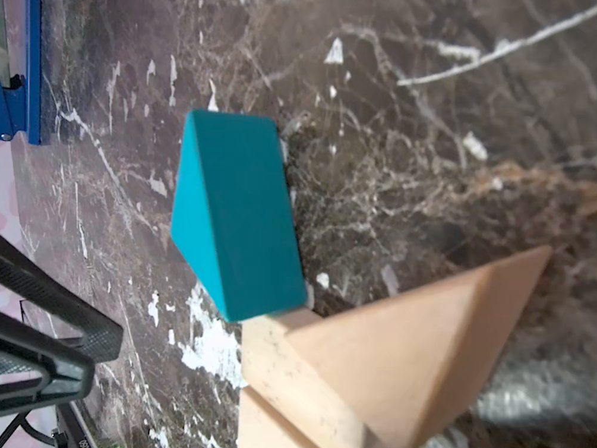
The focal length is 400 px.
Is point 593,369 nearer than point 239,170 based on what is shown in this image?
Yes

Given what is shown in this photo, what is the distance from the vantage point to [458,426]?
9.1cm

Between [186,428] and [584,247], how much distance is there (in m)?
0.225

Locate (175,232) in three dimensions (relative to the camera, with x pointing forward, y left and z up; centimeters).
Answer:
(13.7, 3.7, -0.3)

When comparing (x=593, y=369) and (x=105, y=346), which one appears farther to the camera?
(x=105, y=346)

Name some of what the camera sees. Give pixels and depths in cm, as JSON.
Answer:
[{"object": "tan triangle", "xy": [416, 349], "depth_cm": 6.5}]

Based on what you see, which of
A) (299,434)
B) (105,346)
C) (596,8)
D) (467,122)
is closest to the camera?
(596,8)

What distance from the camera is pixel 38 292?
188 millimetres

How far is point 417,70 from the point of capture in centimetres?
9.5

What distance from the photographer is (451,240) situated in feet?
0.295

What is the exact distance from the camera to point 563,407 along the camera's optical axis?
0.233 ft

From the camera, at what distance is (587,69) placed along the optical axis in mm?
66

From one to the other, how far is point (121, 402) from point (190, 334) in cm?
15.5

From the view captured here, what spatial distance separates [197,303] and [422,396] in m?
0.153

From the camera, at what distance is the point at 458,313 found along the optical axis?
0.059 m

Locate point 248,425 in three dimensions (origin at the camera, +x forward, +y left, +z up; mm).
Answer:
(143, 17, -68)

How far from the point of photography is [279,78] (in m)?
0.137

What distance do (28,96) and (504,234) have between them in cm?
42.4
